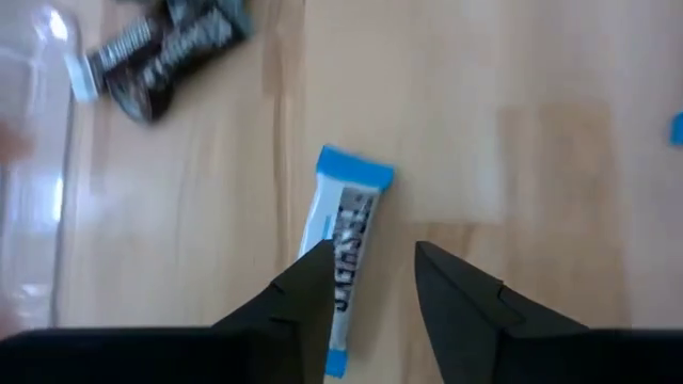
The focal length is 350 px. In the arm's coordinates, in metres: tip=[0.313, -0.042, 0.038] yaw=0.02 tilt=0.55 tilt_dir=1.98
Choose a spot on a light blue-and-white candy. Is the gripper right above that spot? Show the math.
Light blue-and-white candy: pixel (350, 218)
Where the gripper would land: (391, 253)
Error right in the picture ~ -0.016 m
Error up in the picture ~ 0.015 m
Picture right, in the arm's axes = (cos(yaw), sin(yaw)) = (cos(0.02), sin(0.02)) = (1.000, 0.020)
Picture up, in the arm's axes = (-sin(yaw), cos(yaw)) = (-0.020, 1.000)
Move = error right * picture right + error up * picture up = -0.016 * (1.000, 0.020) + 0.015 * (-0.020, 1.000) = (-0.016, 0.015) m
Goal = tip + move = (0.313, -0.042) + (-0.016, 0.015) = (0.297, -0.027) m
Length of the move = sqrt((-0.016)**2 + 0.015**2) = 0.022 m
Lined up (within 0.02 m)? 0.022 >= 0.02, so no
